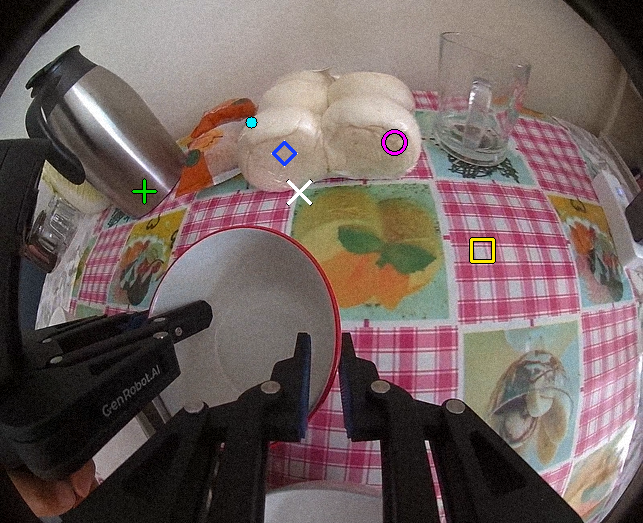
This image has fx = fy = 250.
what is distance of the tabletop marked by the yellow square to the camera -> 0.151 m.
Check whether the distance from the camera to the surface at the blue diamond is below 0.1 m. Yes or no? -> No.
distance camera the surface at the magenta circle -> 0.147 m.
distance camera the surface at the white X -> 0.207 m.
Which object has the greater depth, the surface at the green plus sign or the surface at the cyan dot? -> The surface at the green plus sign.
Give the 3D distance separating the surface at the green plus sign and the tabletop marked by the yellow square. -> 0.366 m.
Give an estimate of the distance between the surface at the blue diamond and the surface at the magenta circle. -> 0.080 m.
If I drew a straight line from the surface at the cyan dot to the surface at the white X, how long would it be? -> 0.075 m.
